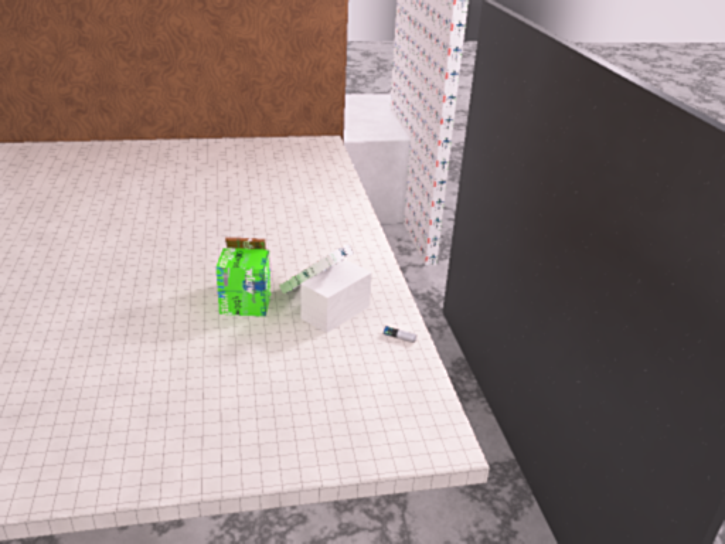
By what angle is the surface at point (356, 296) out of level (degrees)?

90

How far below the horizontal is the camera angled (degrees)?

31

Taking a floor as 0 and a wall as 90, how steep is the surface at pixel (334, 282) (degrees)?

1

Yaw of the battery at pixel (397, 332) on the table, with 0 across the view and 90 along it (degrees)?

23

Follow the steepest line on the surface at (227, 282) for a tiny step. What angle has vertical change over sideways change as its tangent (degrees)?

90

